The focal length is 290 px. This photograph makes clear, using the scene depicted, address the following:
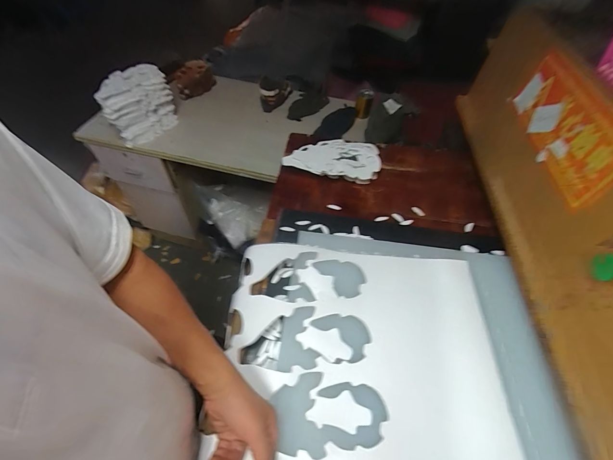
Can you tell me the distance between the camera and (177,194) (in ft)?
4.035

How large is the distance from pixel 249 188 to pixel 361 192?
2.140 ft

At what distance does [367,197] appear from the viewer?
75.9 cm

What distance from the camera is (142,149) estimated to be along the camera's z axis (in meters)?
1.044

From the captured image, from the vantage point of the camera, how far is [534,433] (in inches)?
16.81

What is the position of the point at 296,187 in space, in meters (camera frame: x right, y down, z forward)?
(-0.028, -0.113, 0.765)

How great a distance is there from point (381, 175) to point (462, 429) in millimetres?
586

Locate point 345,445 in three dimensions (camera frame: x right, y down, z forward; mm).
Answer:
(55, 305, 406)

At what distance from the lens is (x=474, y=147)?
78.5 centimetres

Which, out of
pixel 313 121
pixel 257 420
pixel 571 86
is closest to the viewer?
pixel 257 420

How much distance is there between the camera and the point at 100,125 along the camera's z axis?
3.797 ft

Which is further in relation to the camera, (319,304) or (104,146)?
(104,146)

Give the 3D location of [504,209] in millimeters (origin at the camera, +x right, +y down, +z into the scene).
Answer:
(444, -46, 645)

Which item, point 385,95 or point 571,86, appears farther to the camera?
point 385,95

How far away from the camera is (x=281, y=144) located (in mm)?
1074

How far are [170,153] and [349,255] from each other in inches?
31.23

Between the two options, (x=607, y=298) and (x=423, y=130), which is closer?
(x=607, y=298)

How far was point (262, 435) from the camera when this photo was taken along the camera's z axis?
37.1cm

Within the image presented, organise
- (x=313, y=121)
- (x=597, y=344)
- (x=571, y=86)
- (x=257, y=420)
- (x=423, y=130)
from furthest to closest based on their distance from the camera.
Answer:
(x=313, y=121) > (x=423, y=130) > (x=571, y=86) > (x=597, y=344) > (x=257, y=420)

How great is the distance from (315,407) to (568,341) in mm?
407

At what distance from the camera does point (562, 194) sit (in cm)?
51.9

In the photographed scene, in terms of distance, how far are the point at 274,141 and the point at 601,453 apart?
1.082m

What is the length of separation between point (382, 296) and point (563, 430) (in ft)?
1.016
